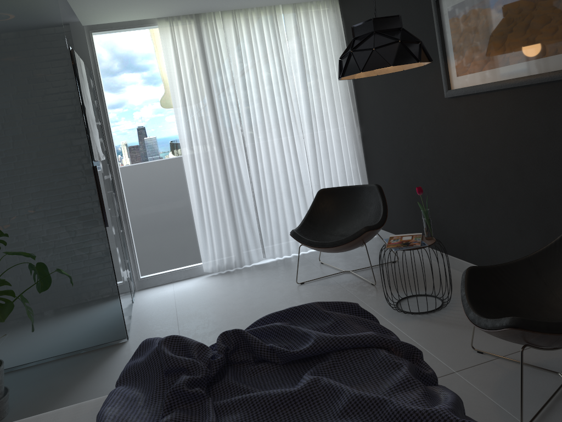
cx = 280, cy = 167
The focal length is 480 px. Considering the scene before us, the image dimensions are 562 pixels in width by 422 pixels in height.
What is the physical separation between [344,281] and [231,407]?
8.47 feet

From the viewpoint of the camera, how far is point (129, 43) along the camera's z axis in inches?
180

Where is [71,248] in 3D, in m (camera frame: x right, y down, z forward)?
(-1.45, 0.56, 3.35)

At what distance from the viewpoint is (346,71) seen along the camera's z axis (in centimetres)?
300

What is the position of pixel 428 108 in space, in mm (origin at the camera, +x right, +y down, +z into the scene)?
(1146, -458, 3755)

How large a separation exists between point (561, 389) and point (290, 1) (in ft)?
12.4

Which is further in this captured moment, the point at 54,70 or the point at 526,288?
the point at 54,70

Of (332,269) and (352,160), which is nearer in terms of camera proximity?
(332,269)

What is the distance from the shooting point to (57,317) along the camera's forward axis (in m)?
3.35

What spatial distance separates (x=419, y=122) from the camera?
3924 mm

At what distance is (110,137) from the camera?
4516 millimetres

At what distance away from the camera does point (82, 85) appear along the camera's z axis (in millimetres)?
3490

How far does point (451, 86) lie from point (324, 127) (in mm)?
1692

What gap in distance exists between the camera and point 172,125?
4705mm

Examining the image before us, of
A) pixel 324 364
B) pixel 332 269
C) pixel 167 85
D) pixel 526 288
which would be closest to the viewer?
pixel 324 364

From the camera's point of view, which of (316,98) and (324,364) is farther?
(316,98)

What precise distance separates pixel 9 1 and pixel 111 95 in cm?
144

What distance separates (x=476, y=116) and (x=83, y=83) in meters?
2.82

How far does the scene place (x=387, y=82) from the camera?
4.32m

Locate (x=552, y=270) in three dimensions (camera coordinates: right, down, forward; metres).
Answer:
(1.35, 0.51, 2.41)

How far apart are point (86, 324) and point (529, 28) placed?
133 inches

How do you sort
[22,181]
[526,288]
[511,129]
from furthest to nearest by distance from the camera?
[22,181]
[511,129]
[526,288]

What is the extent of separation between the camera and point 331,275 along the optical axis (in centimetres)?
413
